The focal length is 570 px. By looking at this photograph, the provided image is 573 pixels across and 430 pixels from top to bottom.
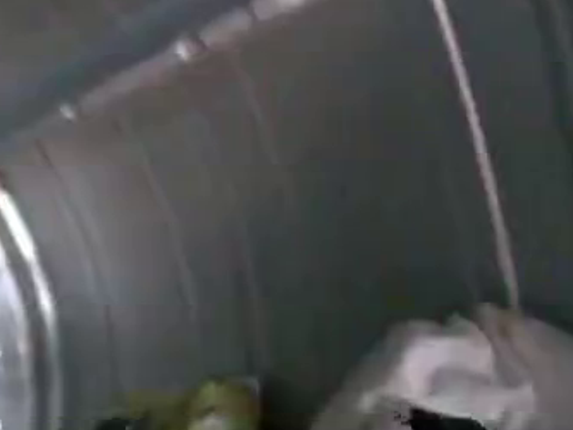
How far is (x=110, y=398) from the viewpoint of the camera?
53.1 centimetres

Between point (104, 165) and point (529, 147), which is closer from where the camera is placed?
point (529, 147)

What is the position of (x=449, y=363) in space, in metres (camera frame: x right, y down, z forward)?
(0.085, 0.078, 0.299)

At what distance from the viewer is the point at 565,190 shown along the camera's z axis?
11.89 inches

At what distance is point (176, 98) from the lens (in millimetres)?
435

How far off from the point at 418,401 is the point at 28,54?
1.259 feet

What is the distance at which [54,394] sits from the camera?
1.842ft

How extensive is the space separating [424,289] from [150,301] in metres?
0.255

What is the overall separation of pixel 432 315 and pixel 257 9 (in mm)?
204

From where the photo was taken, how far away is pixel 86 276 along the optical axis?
0.537 metres

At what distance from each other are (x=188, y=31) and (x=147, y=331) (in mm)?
292

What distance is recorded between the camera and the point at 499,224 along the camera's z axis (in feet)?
1.065

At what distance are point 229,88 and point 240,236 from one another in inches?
4.31

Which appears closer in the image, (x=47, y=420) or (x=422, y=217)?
(x=422, y=217)

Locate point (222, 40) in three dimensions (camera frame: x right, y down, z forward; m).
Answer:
(-0.034, -0.091, 0.303)

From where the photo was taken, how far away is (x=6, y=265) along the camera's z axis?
0.557 metres

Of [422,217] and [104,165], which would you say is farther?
[104,165]

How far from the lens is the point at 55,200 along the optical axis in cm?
52.7

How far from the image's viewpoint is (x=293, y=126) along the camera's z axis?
1.282ft

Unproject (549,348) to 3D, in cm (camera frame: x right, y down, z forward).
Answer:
(13.3, 6.8, 29.2)

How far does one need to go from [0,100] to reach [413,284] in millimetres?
373
